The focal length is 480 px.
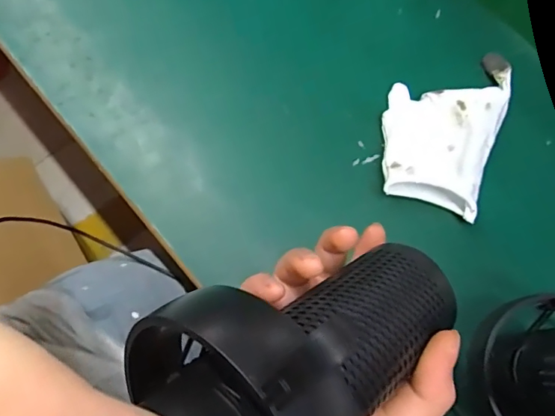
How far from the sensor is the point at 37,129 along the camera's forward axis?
1.155 m

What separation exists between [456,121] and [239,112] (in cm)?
17.2

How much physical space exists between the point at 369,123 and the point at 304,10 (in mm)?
121

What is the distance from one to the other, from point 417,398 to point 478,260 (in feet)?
0.608

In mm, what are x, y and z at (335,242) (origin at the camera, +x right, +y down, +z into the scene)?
(27, 16, 222)

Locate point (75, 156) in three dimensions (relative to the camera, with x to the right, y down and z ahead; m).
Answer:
(-0.501, -0.127, 1.185)

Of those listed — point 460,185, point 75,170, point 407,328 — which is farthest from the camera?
point 75,170

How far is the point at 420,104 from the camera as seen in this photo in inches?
14.92

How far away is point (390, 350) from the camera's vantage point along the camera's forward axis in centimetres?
18.5

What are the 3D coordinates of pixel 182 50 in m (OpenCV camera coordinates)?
(-0.082, -0.135, 0.410)

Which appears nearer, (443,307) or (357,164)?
(443,307)

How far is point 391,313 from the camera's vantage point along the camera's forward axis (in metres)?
0.193

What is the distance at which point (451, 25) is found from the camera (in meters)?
0.418

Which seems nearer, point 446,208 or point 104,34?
point 446,208

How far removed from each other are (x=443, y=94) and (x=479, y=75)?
0.159ft

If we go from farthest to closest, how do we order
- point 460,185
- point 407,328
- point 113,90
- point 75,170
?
point 75,170 > point 113,90 > point 460,185 > point 407,328

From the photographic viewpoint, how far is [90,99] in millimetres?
394

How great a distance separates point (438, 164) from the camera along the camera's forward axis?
356mm

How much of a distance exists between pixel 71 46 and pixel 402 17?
0.287 metres

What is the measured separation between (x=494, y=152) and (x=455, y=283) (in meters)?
0.109

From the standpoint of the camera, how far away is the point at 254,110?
0.399 metres

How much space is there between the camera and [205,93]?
40.1cm

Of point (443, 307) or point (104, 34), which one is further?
point (104, 34)
